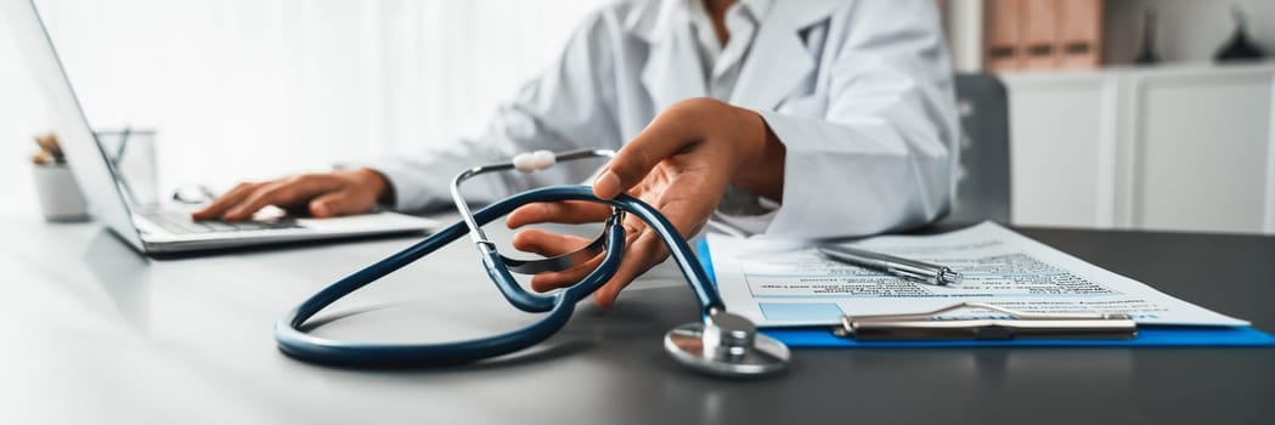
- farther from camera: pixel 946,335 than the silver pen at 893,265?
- no
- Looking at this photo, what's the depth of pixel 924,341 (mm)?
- The camera is 408 mm from pixel 924,341.
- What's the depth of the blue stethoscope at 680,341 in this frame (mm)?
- Approximately 393 mm.
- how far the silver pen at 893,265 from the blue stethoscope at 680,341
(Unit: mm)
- About 179 mm, straight-line.
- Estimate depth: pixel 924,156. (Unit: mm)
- It's about 782 mm away.
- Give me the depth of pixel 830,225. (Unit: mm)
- Roughly 682 mm.
